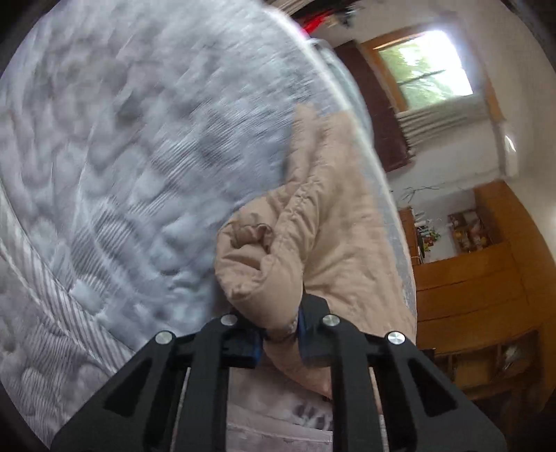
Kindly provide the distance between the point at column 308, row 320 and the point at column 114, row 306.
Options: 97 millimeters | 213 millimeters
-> 97 millimeters
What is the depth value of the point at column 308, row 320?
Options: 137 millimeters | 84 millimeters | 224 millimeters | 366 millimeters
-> 84 millimeters
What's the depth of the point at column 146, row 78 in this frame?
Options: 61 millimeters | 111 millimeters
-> 111 millimeters
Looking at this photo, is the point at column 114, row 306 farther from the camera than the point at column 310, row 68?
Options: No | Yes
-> No
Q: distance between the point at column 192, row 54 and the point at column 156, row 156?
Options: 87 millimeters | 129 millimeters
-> 129 millimeters
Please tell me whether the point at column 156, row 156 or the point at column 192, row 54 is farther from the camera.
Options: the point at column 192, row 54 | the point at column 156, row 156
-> the point at column 192, row 54
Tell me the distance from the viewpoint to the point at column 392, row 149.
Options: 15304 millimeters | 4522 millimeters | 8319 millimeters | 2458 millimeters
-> 2458 millimeters
